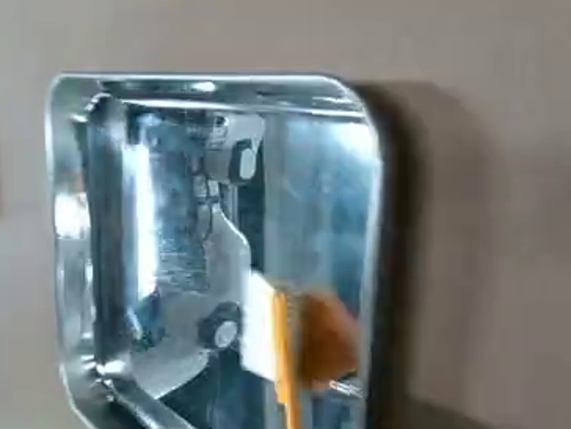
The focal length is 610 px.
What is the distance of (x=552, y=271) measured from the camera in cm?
15.2

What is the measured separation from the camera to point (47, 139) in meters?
0.371

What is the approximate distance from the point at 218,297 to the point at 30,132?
0.269 m

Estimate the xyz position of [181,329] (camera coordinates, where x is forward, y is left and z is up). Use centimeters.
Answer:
(31.5, 5.3, -5.9)

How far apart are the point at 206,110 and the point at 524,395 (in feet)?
0.594

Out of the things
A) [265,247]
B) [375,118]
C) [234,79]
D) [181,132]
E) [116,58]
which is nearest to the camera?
[375,118]

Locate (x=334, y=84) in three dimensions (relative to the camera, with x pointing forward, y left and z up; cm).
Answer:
(18.0, -1.5, 3.8)

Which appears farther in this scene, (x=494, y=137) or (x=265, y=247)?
(x=265, y=247)

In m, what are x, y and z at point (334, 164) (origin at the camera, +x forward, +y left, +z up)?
(0.211, -0.018, 0.017)

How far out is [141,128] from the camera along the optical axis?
0.327 m

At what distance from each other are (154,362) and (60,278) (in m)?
0.088

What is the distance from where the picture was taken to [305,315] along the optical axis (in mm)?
205

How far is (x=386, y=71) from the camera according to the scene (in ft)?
0.632

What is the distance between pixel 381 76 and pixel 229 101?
0.083m

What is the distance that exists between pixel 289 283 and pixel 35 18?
0.317m

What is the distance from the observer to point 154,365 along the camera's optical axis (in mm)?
345

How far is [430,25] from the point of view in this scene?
0.178 meters

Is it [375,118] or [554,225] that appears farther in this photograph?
[375,118]

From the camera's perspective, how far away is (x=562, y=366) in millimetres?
151

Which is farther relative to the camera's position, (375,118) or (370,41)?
(370,41)

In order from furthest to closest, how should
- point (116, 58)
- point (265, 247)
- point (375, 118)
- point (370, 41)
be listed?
point (116, 58) → point (265, 247) → point (370, 41) → point (375, 118)

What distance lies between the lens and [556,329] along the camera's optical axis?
0.498ft
